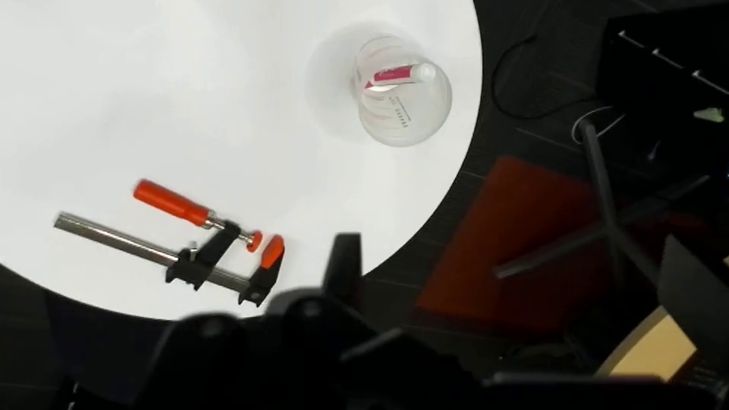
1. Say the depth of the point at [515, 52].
143.4 cm.
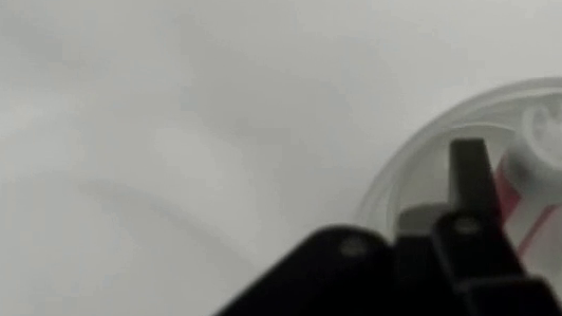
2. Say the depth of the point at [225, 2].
26.0 cm.
